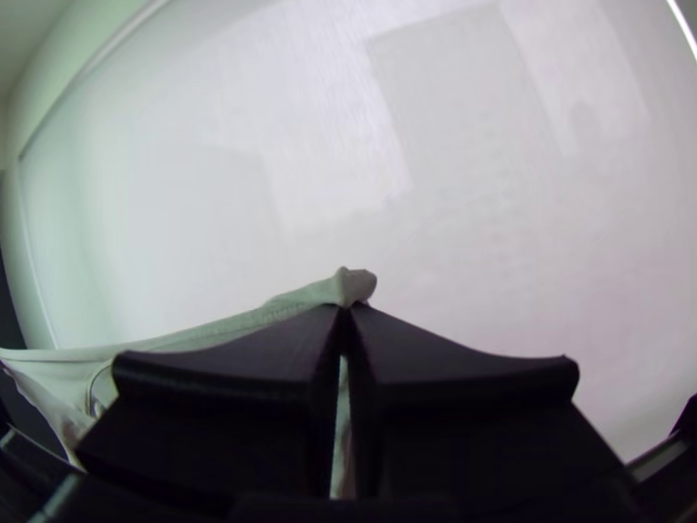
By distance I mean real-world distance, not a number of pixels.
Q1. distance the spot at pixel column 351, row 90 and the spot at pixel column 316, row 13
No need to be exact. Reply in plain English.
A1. The real-world distance between the spot at pixel column 351, row 90 and the spot at pixel column 316, row 13 is approximately 15 cm.

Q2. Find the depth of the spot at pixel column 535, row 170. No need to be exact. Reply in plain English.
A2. The spot at pixel column 535, row 170 is at a depth of 37 cm.

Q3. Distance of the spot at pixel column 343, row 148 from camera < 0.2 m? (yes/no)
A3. no

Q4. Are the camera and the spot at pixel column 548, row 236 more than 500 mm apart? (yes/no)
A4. no

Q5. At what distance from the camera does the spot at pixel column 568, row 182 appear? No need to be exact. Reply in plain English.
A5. The spot at pixel column 568, row 182 lies at roughly 36 cm from the camera.

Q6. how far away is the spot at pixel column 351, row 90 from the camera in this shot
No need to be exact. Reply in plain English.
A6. Seen from the camera, the spot at pixel column 351, row 90 lies at a depth of 41 cm.

